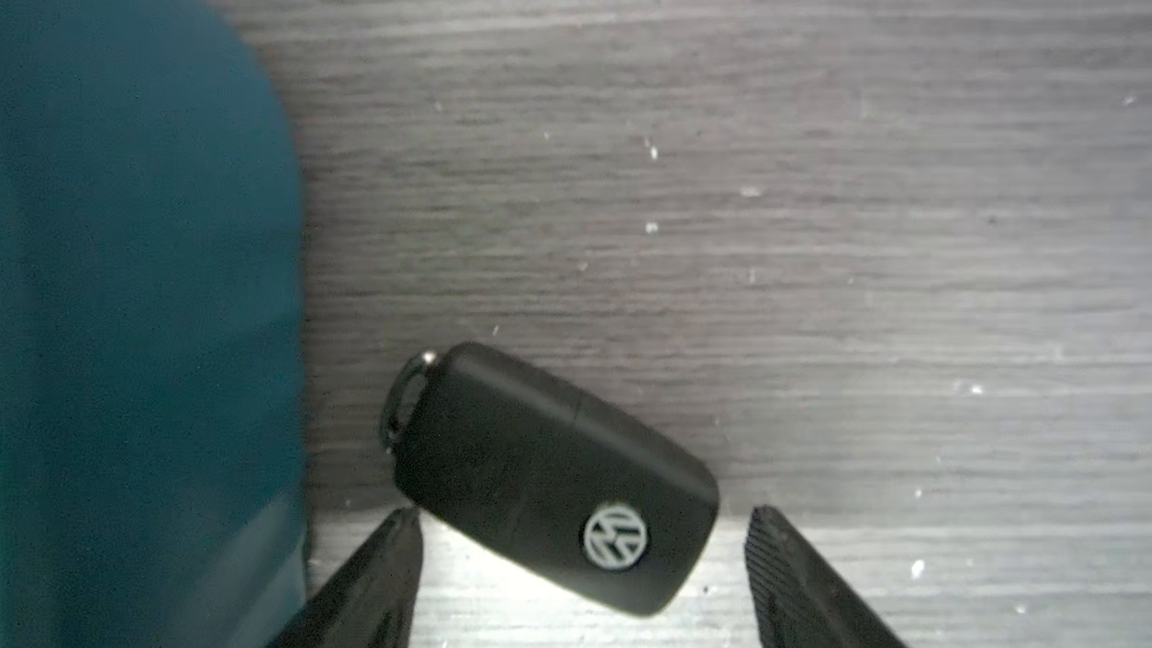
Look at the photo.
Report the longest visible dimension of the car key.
7.3 cm
